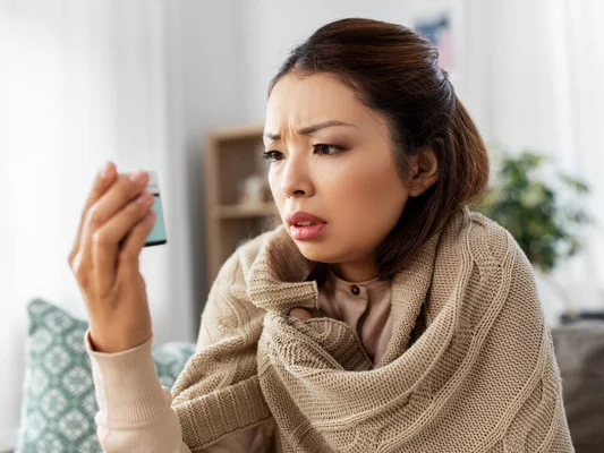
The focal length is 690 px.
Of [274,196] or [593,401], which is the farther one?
[593,401]

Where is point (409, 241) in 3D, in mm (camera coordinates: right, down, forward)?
(168, 24, 1086)

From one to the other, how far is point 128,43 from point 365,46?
2.24 meters

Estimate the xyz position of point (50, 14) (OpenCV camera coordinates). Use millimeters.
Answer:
(-954, -806, 2617)

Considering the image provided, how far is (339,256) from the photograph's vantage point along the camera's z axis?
1.02 metres

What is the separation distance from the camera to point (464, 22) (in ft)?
10.9

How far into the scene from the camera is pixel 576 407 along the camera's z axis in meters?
1.54

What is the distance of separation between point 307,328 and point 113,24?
231cm

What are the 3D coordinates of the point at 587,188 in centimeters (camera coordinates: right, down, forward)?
(114, -15, 277)

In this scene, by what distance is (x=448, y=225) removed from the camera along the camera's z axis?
113cm

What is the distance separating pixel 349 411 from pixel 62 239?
187 centimetres

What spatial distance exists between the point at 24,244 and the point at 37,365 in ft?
3.26

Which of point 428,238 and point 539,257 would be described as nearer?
point 428,238

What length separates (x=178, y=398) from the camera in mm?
1041

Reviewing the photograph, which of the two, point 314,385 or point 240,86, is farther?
point 240,86

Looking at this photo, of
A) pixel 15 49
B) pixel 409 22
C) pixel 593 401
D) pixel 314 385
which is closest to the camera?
pixel 314 385

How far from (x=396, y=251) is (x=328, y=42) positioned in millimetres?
337

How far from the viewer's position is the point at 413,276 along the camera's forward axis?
107 cm

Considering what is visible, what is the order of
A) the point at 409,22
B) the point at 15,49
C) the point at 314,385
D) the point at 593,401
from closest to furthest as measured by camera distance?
the point at 314,385 → the point at 593,401 → the point at 15,49 → the point at 409,22

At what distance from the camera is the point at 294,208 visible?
39.1 inches

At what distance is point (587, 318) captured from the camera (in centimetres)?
265

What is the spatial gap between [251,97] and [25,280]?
2.00 meters

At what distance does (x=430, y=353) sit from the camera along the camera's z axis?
3.19 ft
